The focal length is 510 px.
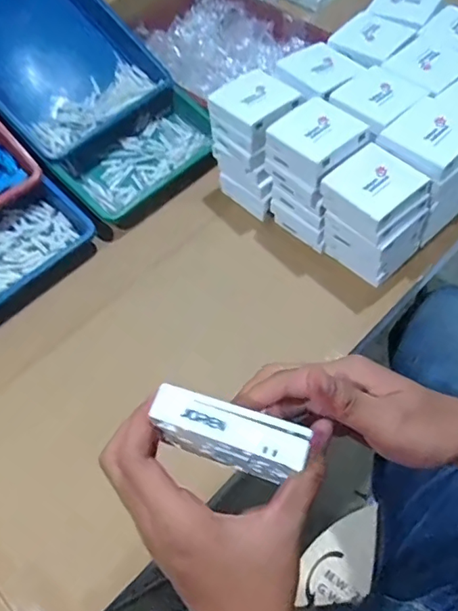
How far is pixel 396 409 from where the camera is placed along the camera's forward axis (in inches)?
11.80

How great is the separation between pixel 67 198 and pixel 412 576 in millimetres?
589

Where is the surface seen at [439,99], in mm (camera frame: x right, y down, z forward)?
(244, -238, 604)

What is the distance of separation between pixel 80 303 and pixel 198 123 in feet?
1.098

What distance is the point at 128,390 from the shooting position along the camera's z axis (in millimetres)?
606

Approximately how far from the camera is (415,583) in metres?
0.426

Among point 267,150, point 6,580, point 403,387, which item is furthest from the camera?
point 267,150

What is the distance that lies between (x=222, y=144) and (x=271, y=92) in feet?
0.286

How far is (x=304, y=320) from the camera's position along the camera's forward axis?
0.640m

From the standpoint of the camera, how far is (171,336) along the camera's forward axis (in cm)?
64.5

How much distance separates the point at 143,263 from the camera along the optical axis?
68.0 cm

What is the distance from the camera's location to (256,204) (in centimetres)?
70.3

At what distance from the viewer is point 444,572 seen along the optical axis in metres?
0.417

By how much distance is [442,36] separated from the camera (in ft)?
2.193

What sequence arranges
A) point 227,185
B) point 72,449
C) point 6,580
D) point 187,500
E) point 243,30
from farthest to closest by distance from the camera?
point 243,30 > point 227,185 > point 72,449 > point 6,580 > point 187,500

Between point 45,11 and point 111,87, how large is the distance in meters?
0.151

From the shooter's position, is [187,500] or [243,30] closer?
[187,500]

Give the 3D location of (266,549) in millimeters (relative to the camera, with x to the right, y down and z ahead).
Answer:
(21, 137, 283)

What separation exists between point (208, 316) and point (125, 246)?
15.1cm

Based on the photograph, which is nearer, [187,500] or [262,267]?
[187,500]

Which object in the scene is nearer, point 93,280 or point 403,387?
point 403,387

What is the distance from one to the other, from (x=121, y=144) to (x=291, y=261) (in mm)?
312

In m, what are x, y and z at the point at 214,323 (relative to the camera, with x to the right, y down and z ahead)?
(-0.018, 0.023, 0.655)
